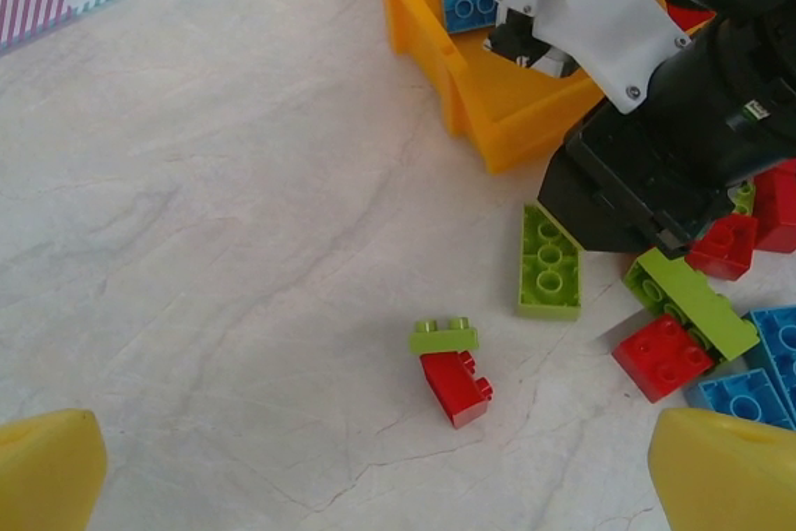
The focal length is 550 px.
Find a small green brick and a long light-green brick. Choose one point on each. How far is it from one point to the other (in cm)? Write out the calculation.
Small green brick: pixel (443, 336), depth ≈ 25.0 cm
Long light-green brick: pixel (548, 260), depth ≈ 31.0 cm
Gap in the image plane ≈ 7.4 cm
Depth gap = 31.0 - 25.0 = 6.0 cm
Total distance = sqrt(gap in the image plane^2 + depth gap^2) = sqrt(7.4^2 + 6.0^2) = 9.5 cm
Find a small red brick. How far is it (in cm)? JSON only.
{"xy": [457, 386], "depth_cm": 25.7}
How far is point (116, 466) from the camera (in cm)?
30.8
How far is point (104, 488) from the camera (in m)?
0.30
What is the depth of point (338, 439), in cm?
29.6
